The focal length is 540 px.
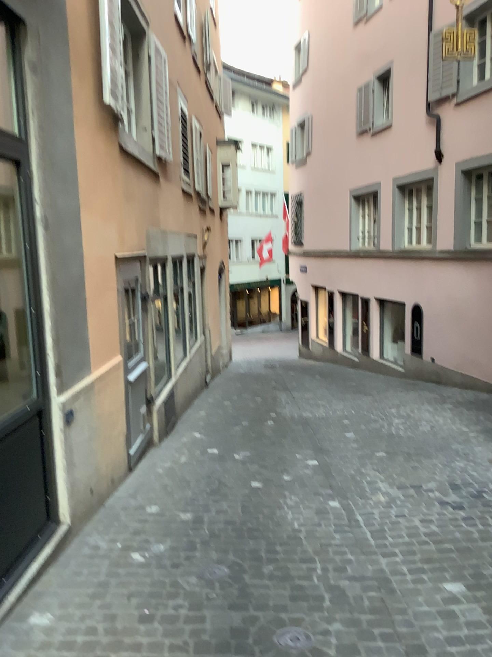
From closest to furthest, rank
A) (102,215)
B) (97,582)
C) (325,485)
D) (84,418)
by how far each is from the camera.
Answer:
(97,582) → (84,418) → (102,215) → (325,485)

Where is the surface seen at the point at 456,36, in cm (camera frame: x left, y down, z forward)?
(-173, -240, 450)

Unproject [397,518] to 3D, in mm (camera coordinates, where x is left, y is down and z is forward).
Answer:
(-1078, 1375, 3908)

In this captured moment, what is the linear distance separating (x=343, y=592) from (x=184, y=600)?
0.85 meters

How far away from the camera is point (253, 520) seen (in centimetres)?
391

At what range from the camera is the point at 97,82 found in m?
4.30

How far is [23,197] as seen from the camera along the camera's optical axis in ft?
10.3

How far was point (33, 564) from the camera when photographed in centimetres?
305

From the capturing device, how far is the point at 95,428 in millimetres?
4109

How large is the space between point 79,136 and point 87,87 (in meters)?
0.49

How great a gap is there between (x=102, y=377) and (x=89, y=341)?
1.30 ft

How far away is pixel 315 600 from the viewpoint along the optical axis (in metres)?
2.85

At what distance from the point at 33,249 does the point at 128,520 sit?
2.01 meters

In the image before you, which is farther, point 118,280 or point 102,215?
point 118,280

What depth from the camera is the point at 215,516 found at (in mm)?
3996

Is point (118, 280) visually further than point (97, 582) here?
Yes

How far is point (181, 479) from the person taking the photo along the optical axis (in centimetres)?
476

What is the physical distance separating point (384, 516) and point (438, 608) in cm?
121

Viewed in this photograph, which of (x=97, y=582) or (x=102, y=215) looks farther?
(x=102, y=215)

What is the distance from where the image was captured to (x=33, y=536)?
3.11 m

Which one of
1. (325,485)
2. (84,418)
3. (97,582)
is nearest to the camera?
(97,582)

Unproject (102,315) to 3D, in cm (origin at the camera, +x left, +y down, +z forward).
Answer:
(115, -9, 432)

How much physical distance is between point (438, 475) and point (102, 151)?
3.95 m
